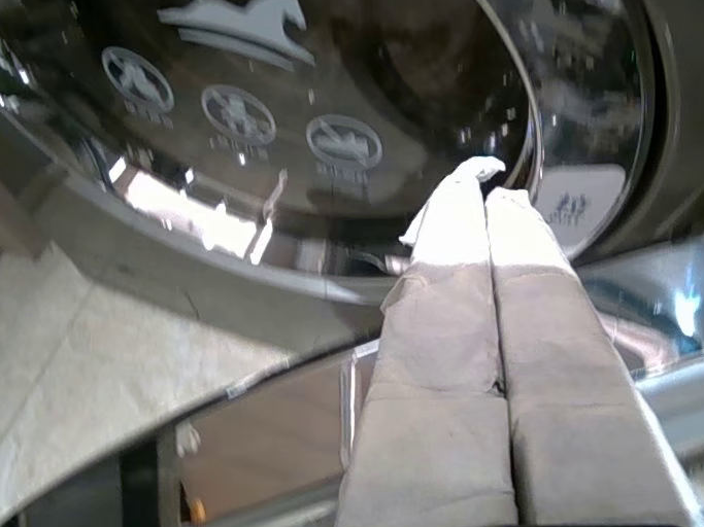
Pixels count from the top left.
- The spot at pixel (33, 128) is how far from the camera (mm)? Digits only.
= 603
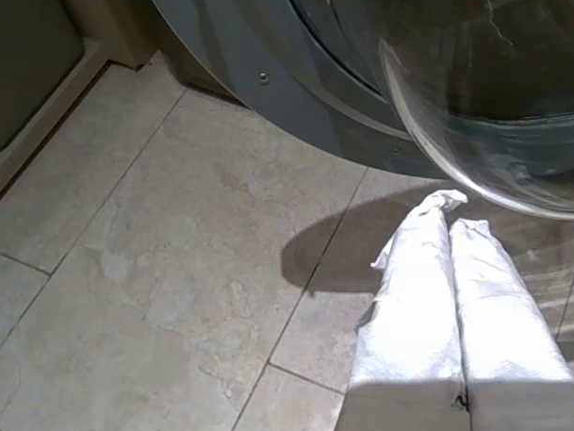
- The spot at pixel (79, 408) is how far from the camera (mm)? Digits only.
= 853
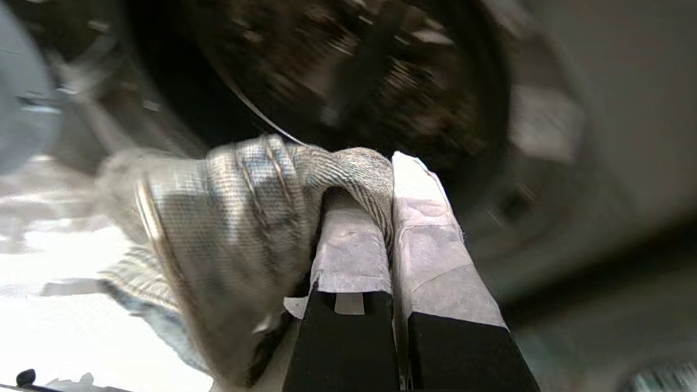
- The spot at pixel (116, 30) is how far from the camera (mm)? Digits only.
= 494
